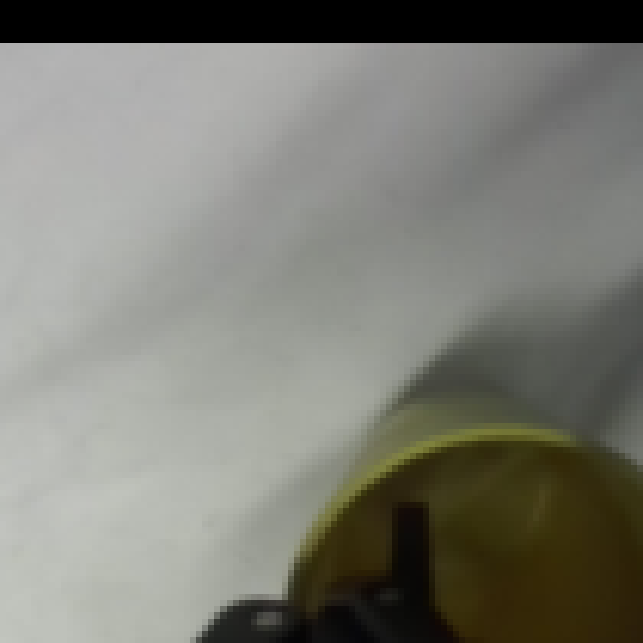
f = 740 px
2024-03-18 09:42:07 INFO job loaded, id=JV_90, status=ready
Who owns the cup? Can't tell from the photo.
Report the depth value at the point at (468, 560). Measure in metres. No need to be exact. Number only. 0.19
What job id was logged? The logged job id is JV_90.
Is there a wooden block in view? No, there is no wooden block in view.
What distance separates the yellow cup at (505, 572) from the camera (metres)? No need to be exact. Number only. 0.18
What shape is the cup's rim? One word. Round
